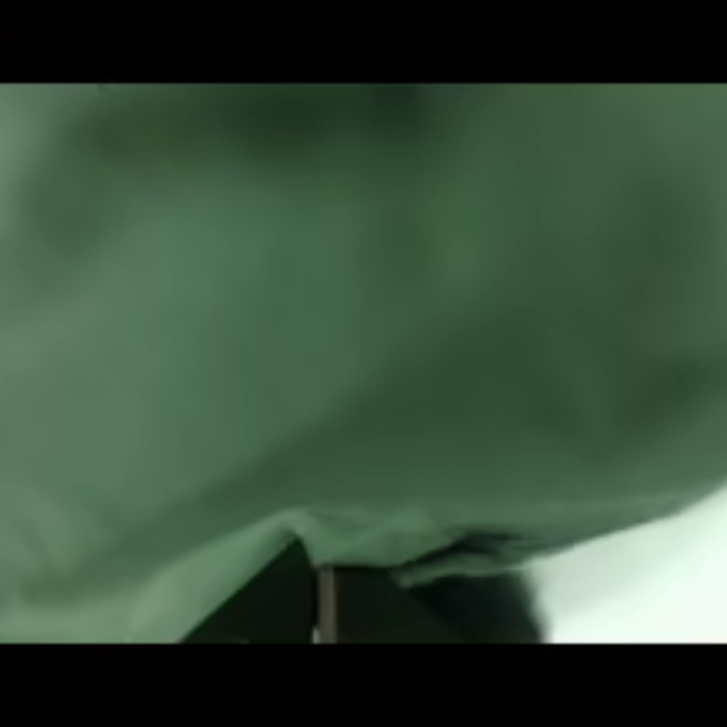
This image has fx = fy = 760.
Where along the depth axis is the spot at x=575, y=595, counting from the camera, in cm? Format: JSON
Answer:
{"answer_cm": 23.8}
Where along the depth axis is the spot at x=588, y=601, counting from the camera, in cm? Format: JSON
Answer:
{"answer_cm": 23.6}
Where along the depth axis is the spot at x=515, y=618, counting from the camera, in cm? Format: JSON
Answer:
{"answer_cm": 24.7}
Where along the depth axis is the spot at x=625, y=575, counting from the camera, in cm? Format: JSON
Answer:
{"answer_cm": 22.9}
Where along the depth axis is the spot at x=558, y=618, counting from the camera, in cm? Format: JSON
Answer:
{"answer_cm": 24.3}
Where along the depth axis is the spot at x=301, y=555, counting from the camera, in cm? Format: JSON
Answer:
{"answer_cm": 17.5}
